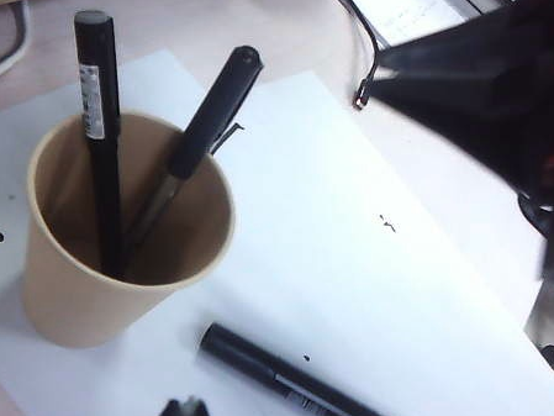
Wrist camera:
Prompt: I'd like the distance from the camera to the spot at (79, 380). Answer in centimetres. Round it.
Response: 24 centimetres

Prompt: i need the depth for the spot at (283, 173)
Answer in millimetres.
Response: 375 millimetres

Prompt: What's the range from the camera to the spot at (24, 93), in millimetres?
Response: 305 millimetres

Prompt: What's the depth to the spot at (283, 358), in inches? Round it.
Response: 12 inches

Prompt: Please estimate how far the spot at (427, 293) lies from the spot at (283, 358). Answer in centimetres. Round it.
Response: 13 centimetres

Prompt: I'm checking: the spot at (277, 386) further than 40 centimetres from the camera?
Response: no

